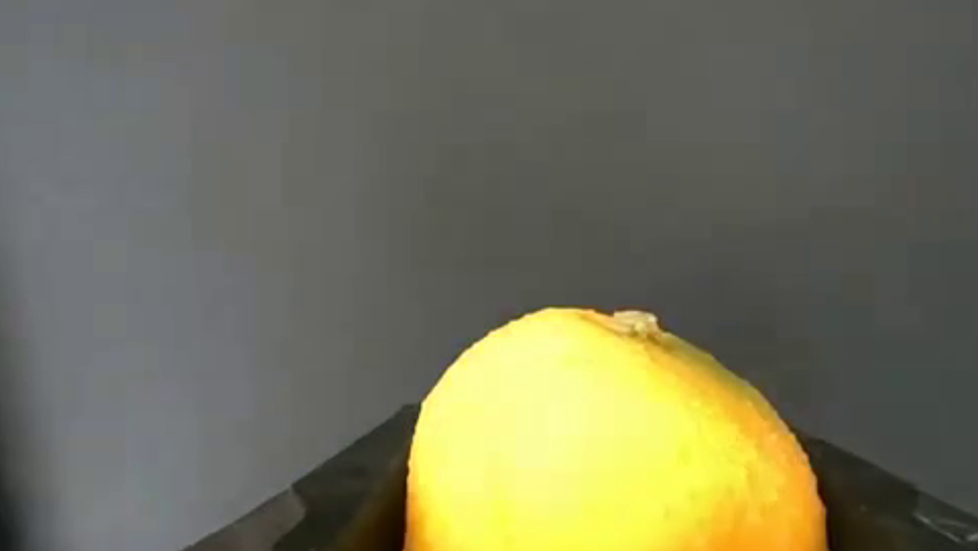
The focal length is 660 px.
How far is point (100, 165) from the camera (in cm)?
18.0
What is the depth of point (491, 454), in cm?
7.1
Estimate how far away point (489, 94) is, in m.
0.17
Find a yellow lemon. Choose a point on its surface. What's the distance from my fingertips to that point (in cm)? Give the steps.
Where the fingertips would meet: at (583, 434), depth: about 11.0 cm
Yellow lemon: at (619, 545), depth: about 6.3 cm
Ahead = object depth - fingertip depth = 6.3 - 11.0 = -4.7 cm
Right of the fingertips: about -0.1 cm
Down from the fingertips: about 0.2 cm
Total distance = sqrt(ahead^2 + right^2 + down^2) = sqrt((-4.7)^2 + (-0.1)^2 + 0.2^2) = 4.7 cm
